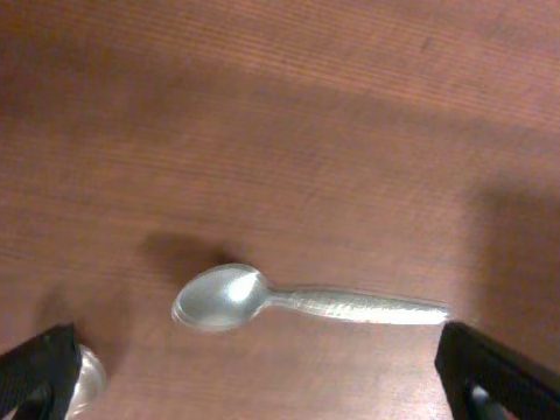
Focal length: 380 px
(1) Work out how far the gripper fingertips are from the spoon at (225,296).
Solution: It measures 75 millimeters.
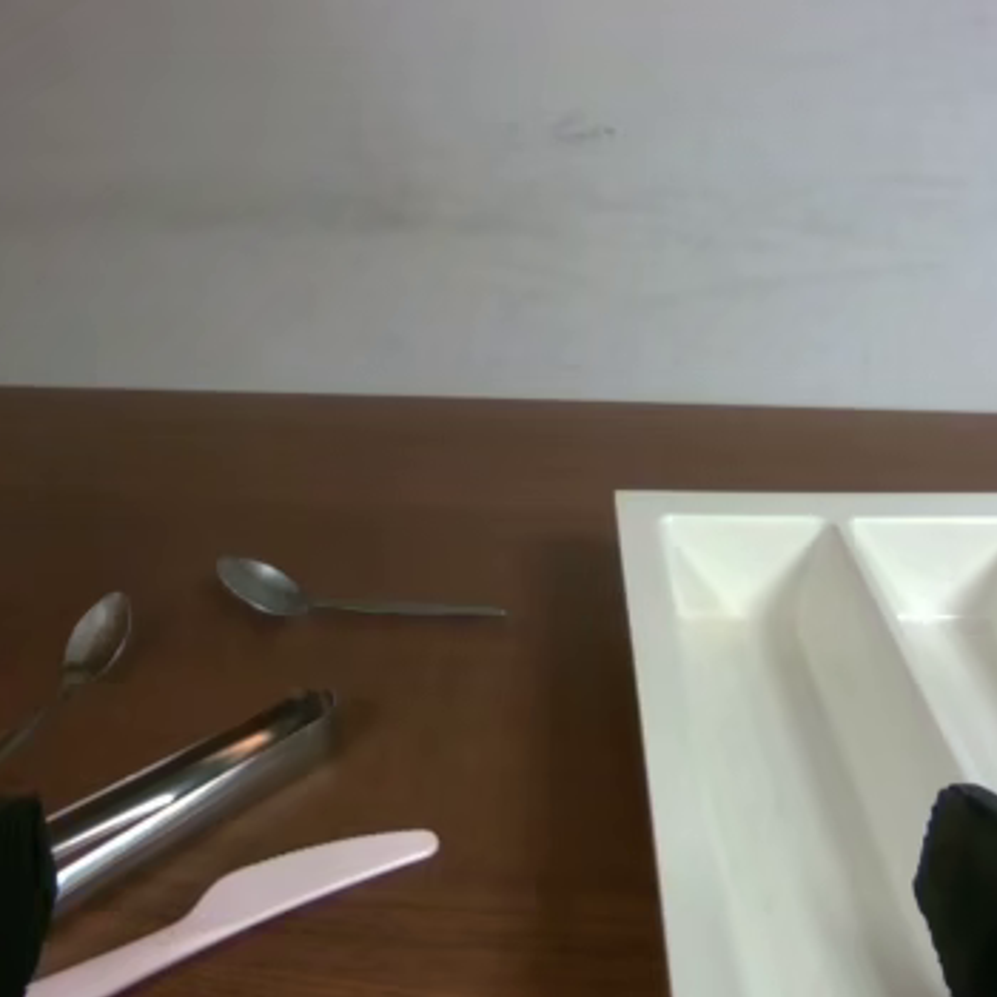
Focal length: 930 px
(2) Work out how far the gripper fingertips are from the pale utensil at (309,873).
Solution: It measures 223 millimeters.
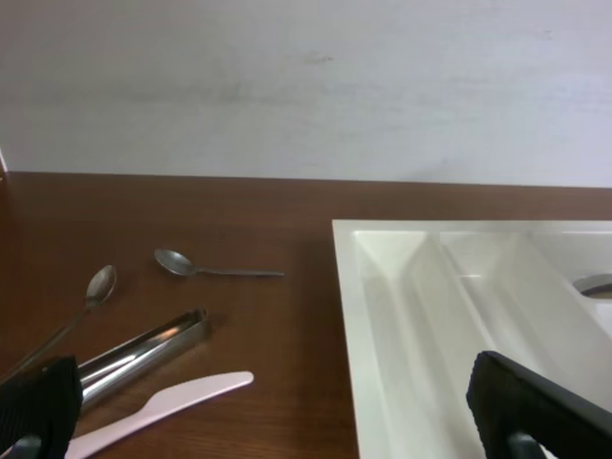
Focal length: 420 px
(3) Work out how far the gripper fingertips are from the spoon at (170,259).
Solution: It measures 344 millimeters.
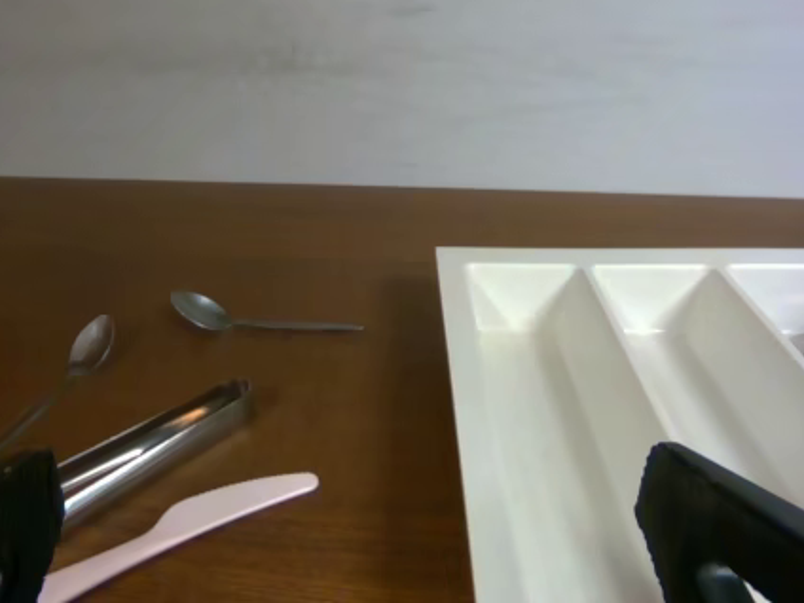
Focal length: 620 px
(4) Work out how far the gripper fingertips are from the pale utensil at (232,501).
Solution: It measures 224 millimeters.
